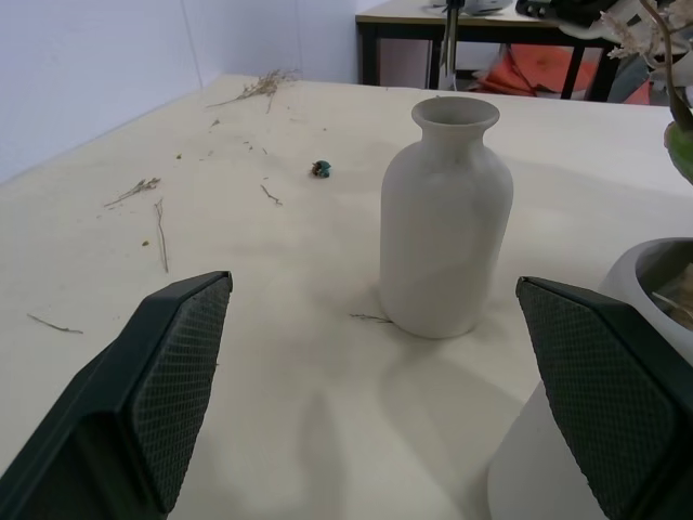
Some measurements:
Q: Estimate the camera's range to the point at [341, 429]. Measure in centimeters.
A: 22.8 cm.
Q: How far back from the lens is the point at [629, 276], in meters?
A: 0.110 m.
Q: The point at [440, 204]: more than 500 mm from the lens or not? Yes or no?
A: No.
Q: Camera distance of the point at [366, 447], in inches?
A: Depth: 8.6 in.
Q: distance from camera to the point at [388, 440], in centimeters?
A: About 22.2 cm from the camera.
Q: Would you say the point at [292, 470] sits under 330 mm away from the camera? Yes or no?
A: Yes.
